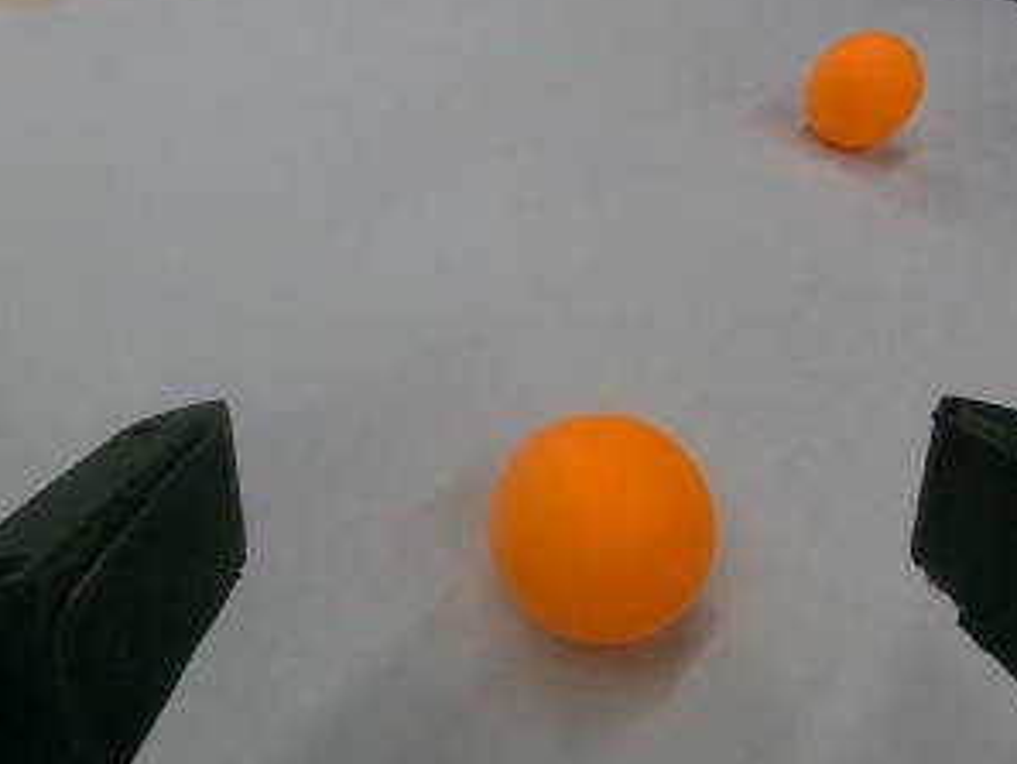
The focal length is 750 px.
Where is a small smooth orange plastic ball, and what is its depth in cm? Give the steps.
Pixel: (600, 529)
Edge pixels: (602, 416), (602, 642)
Size in pixels = 642 - 416 = 226 px
Actual size ~ 3.8 cm
Distance from the camera = focal length * actual size / size in pixels = 750 * 3.8 / 226 = 12.6 cm
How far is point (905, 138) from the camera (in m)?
0.30
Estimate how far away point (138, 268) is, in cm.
20.4
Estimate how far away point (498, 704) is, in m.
0.13
